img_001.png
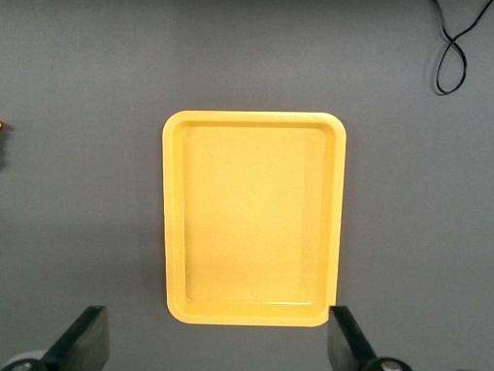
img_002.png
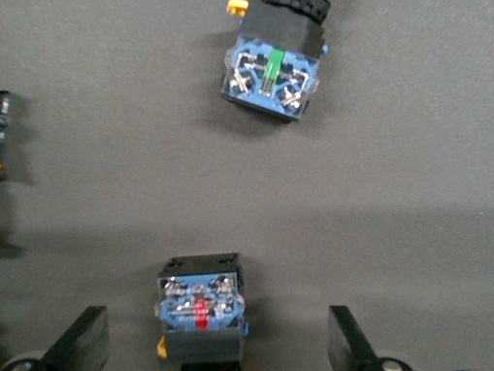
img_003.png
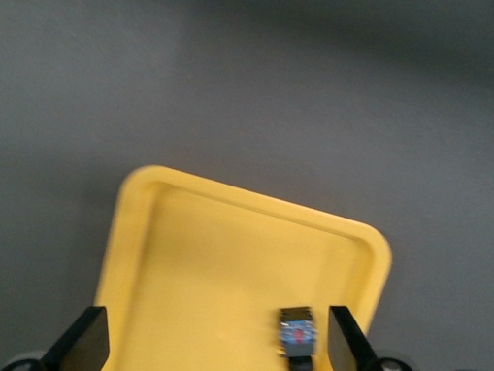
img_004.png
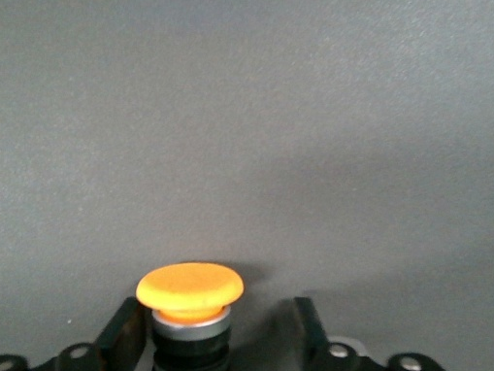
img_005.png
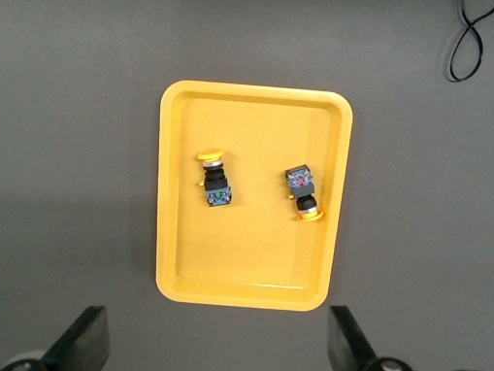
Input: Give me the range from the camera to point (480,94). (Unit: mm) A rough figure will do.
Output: 539 mm
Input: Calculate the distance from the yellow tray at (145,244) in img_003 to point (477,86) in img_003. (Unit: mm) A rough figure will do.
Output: 361 mm
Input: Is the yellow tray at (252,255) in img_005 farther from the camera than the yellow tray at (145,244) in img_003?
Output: yes
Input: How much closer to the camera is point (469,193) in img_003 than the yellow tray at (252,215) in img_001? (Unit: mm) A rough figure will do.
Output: 217 mm
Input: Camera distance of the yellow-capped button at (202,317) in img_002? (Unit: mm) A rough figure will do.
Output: 155 mm
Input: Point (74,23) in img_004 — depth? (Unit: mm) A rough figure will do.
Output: 153 mm
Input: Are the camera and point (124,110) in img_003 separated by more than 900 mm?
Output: no
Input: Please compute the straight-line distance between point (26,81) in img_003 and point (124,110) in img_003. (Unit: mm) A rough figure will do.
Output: 108 mm
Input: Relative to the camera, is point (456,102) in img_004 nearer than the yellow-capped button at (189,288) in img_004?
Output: no
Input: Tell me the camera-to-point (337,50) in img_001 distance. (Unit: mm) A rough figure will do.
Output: 547 mm
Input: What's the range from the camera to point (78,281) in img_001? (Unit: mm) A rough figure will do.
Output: 615 mm
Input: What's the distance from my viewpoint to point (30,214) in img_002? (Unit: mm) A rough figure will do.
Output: 176 mm
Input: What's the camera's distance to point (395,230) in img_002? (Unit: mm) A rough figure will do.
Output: 178 mm
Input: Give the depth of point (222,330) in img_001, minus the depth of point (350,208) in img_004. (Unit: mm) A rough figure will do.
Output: 466 mm
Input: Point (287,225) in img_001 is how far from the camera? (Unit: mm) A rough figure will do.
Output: 592 mm
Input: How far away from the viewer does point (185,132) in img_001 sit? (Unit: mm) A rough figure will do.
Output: 566 mm
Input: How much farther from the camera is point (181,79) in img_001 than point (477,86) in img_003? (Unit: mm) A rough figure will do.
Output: 198 mm
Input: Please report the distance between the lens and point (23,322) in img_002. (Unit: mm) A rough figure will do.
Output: 182 mm
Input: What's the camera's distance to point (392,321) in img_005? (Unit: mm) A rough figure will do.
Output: 619 mm
